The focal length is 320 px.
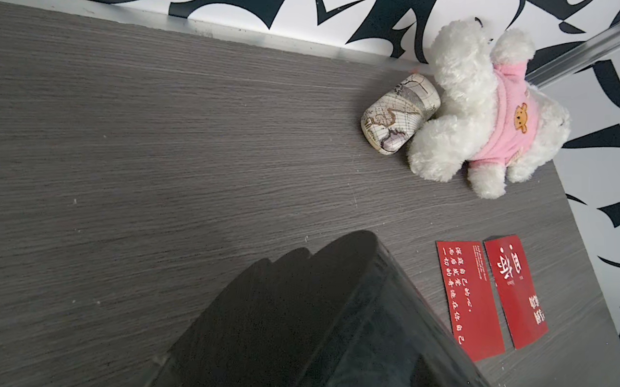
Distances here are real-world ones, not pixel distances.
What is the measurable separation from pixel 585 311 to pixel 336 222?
0.549m

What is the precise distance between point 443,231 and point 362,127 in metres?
0.176

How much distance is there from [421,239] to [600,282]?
0.561m

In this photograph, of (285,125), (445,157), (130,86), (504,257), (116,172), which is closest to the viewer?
(116,172)

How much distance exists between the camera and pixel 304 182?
0.355m

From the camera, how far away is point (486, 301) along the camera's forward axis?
464 mm

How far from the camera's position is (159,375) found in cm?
9.0

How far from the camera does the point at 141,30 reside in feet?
0.998

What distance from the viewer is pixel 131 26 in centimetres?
30.0

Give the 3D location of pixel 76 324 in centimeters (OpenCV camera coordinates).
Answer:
(-16.4, 8.6, 21.5)

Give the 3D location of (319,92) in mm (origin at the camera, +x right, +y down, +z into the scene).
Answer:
(10, -119, 407)

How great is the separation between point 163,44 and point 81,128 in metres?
0.116

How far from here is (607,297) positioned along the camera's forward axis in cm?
71.3

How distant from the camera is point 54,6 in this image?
273 mm

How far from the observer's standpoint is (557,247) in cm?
62.2

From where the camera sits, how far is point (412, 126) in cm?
42.7

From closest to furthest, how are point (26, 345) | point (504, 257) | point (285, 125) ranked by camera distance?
point (26, 345) < point (285, 125) < point (504, 257)

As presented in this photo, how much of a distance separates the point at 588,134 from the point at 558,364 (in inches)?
18.37

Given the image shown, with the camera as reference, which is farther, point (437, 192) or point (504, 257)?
point (504, 257)

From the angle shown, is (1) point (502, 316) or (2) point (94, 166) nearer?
(2) point (94, 166)

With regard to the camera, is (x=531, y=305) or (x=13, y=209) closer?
(x=13, y=209)

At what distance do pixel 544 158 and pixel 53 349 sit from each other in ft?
2.144

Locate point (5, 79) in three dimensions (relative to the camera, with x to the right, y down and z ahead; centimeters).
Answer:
(-23.8, -8.3, 23.5)
